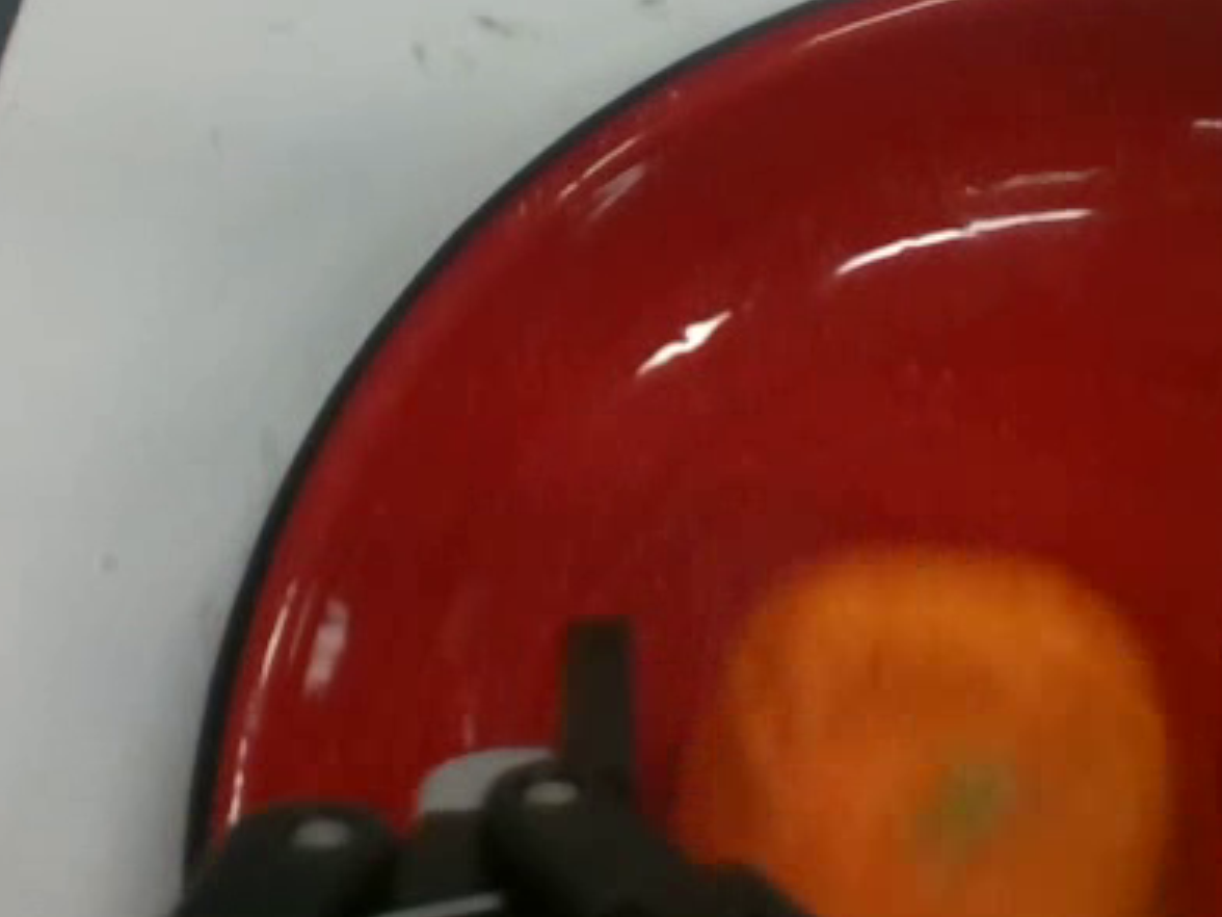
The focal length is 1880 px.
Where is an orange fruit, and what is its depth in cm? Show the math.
Pixel: (933, 747)
Edge pixels: (681, 771), (1167, 771)
Size in pixels = 1167 - 681 = 486 px
Real size ≈ 6.2 cm
Distance = focal length × real size / size in pixels = 1880 × 6.2 / 486 = 24.0 cm
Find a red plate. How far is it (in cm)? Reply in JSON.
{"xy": [1077, 254], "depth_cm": 27.5}
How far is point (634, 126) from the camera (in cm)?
25.4
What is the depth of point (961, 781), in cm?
23.3
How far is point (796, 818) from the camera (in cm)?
23.4
